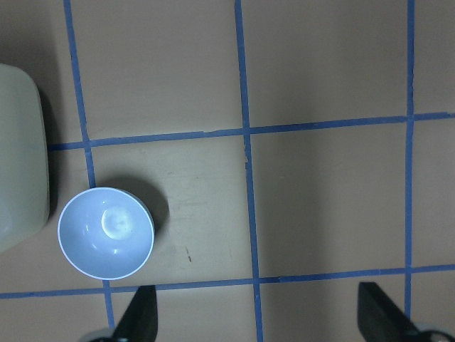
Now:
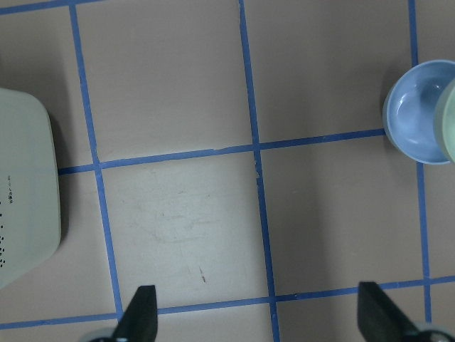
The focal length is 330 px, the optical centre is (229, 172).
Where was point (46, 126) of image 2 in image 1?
[35, 101]
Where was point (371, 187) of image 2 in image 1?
[359, 176]
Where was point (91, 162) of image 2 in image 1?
[80, 140]
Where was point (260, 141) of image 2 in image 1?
[250, 125]
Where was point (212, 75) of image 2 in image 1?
[205, 56]
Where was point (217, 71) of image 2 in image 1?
[209, 52]
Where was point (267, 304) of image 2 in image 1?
[251, 285]
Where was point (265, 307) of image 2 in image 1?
[249, 288]
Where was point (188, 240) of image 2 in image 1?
[175, 221]
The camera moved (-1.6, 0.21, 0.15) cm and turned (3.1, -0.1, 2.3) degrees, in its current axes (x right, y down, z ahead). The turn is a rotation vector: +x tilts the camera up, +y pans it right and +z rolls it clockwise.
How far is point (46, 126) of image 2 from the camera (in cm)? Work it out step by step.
Match in image 1: (35, 101)
Lens distortion: small
With the camera's turn undone = (35, 101) rotated by (-3.1, 0.1, -2.3) degrees = (35, 127)
Parallax in x = 35 − 46 = -11 px
Pixels from centre = 35 − 229 = -194 px
Depth = (focal length × move right − pixels from centre × move ahead) / parallax = (330 × (-1.6) − (-194) × 0.15) / (-11) = (-528 − (-29.1)) / (-11) = -498.9 / (-11) = 45.4 cm
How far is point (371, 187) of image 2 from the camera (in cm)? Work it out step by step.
Match in image 1: (359, 176)
Lens distortion: small
With the camera's turn undone = (359, 176) rotated by (-3.1, 0.1, -2.3) degrees = (360, 189)
Parallax in x = 360 − 371 = -11 px
Pixels from centre = 360 − 229 = 131 px
Depth = (focal length × move right − pixels from centre × move ahead) / parallax = (330 × (-1.6) − 131 × 0.15) / (-11) = (-528 − 19.65) / (-11) = -547.65 / (-11) = 49.8 cm
